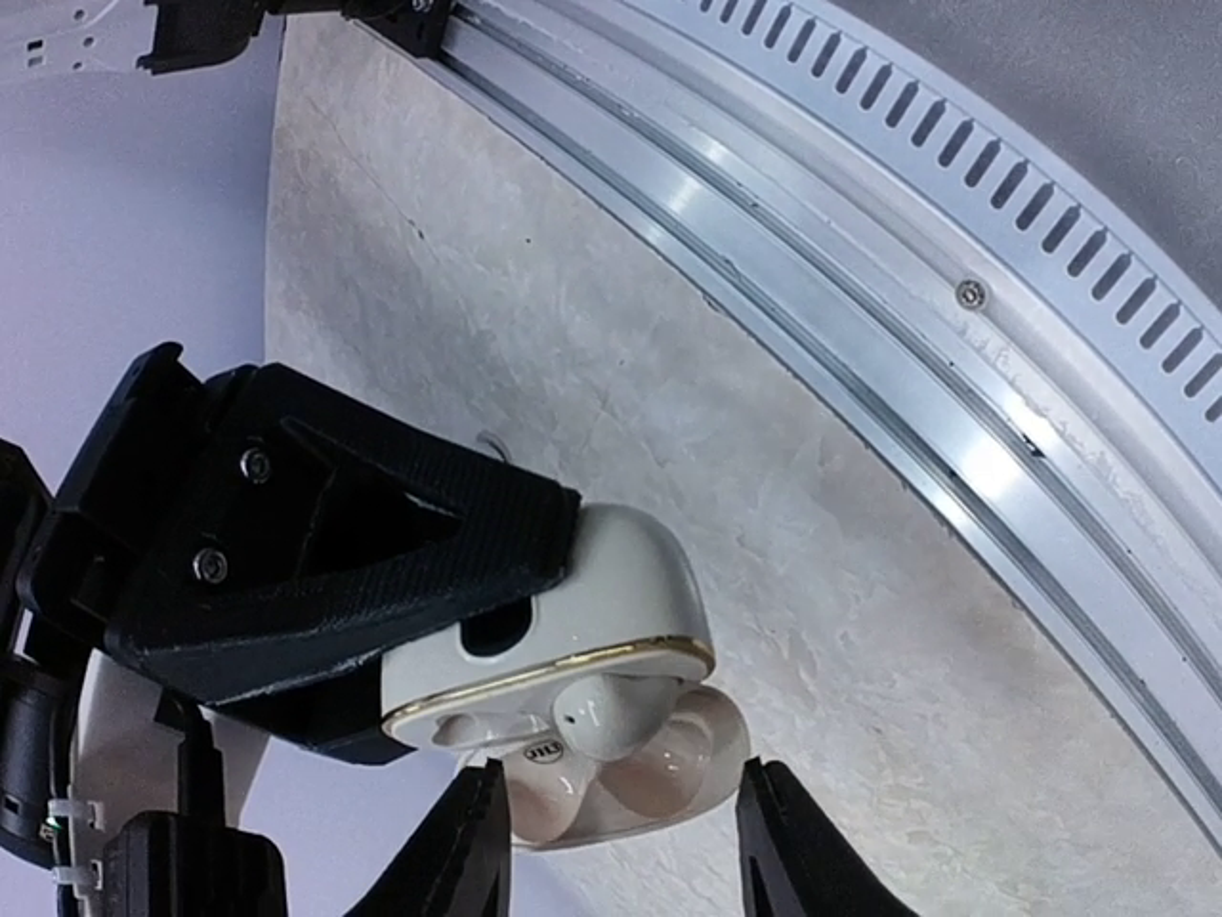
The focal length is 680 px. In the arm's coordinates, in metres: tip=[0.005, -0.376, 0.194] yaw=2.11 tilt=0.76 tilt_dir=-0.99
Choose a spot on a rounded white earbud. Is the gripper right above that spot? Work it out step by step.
Rounded white earbud: at (604, 715)
Spot straight below the gripper: (669, 751)
Offset right in the image ≈ -0.004 m
Offset up in the image ≈ 0.015 m
Image right, in the arm's axes = (cos(yaw), sin(yaw)) = (cos(2.11), sin(2.11)) = (-0.513, 0.858)
Image up, in the arm's axes = (-sin(yaw), cos(yaw)) = (-0.858, -0.513)
Move = offset right × image right + offset up × image up = -0.004 × (-0.513, 0.858) + 0.015 × (-0.858, -0.513) = (-0.011, -0.011) m
Target = tip + move = (0.005, -0.376) + (-0.011, -0.011) = (-0.006, -0.387) m
Length of the move = √((-0.011)² + (-0.011)²) = 0.016 m
Lined up (within 0.02 m)? 0.016 < 0.02, so yes
